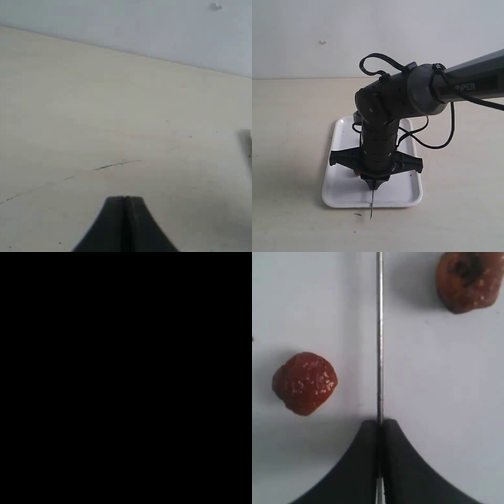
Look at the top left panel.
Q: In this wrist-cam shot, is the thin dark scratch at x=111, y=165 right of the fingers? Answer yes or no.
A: No.
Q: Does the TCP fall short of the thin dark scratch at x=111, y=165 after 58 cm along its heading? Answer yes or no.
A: No.
